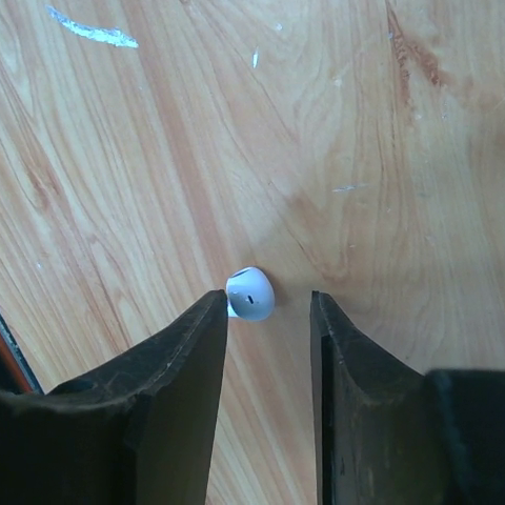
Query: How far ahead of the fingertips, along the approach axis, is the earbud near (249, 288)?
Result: 0.7 cm
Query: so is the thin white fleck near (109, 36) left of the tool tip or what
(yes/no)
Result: yes
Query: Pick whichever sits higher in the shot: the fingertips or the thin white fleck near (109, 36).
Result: the thin white fleck near (109, 36)
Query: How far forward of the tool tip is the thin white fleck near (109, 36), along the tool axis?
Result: 6.1 cm
